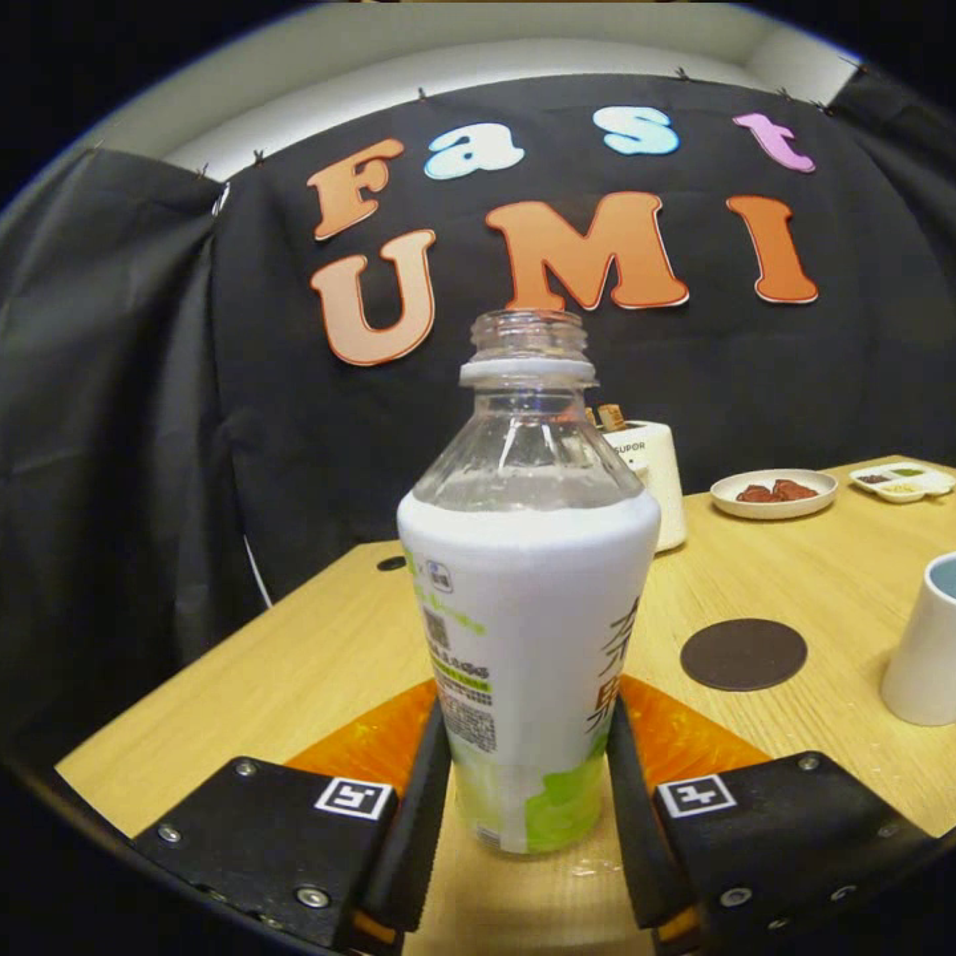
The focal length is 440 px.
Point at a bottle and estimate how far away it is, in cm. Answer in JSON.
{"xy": [525, 598], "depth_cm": 8.0}
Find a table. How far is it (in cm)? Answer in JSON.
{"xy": [307, 664], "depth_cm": 37.2}
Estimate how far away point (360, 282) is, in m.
0.710
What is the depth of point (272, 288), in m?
0.725
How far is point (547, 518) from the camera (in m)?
0.080
